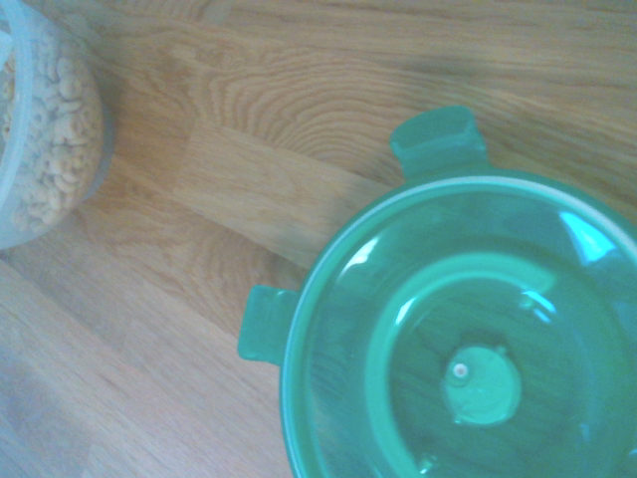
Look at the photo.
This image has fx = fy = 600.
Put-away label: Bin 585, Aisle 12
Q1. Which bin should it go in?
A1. Bin 585.

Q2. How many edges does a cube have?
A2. A cube has 12 edges.

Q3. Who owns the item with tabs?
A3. Can't tell from the photo.

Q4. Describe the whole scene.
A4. A translucent green round lid with side tabs fills the lower right of a wood-grain surface. At the upper left, partly cut off, is a clear container full of small beige rings. The image is slightly blurry.

Q5. Find the real distance, not the image one, between the food container at 39,128 and the round green lid at 469,349. Use cm. Return JSON.
A5. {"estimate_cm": 24.0}

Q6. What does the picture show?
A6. A round, see-through green lid with tabs lies on a wooden surface near a container of small ring-shaped pieces.

